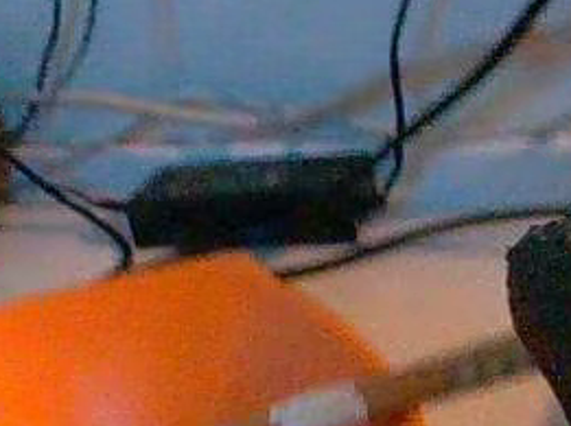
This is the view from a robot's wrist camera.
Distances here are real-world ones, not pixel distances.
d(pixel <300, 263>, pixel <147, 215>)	9.5 cm
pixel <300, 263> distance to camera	45.4 cm
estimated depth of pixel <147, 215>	48.9 cm
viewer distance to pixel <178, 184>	50.0 cm
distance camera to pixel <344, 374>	25.3 cm
